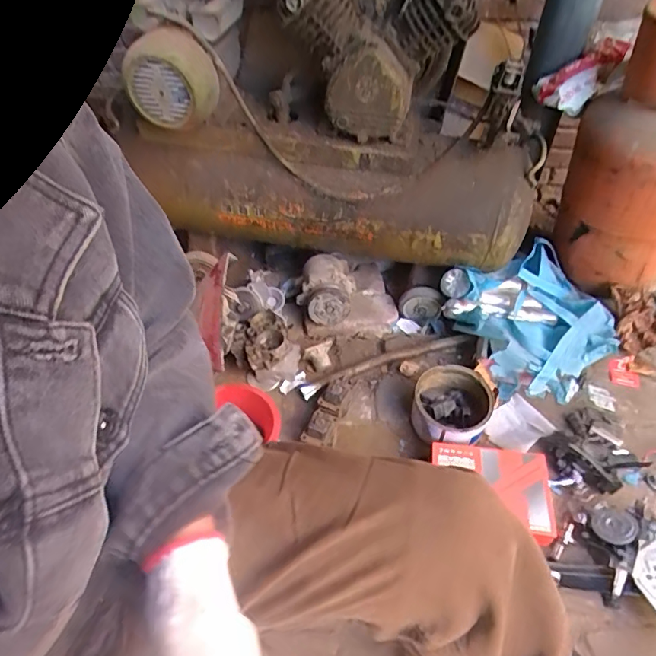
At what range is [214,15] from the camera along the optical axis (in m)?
0.848

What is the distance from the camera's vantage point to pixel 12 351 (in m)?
0.194

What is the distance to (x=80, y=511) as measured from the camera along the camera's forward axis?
21.6 cm

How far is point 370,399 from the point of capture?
1.069 meters

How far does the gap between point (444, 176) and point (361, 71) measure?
0.265 meters

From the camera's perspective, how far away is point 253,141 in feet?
3.205

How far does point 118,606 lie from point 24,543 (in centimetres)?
24.6

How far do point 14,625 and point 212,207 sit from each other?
94.9 centimetres

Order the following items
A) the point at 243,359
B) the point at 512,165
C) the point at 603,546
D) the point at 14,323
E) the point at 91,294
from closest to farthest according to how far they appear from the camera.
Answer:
the point at 14,323 < the point at 91,294 < the point at 603,546 < the point at 512,165 < the point at 243,359

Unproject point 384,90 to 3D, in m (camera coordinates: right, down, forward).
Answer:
(0.097, -0.407, 0.845)

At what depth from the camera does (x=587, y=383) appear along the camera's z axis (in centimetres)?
108.2

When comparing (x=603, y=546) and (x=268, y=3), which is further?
(x=268, y=3)

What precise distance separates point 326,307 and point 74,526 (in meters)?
0.906

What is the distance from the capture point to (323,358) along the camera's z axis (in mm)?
1098

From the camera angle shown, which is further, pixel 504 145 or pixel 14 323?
pixel 504 145

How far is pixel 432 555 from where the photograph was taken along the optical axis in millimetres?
410

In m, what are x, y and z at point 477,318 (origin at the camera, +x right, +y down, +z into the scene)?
(0.319, -0.020, 1.052)

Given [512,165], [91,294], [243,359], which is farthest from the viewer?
[243,359]

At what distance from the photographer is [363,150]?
950mm

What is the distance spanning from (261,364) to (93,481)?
82.5cm

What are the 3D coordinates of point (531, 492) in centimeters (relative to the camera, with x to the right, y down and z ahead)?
(37.3, 30.2, 90.3)

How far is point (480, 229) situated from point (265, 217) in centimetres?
44.9

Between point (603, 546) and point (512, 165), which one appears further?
point (512, 165)
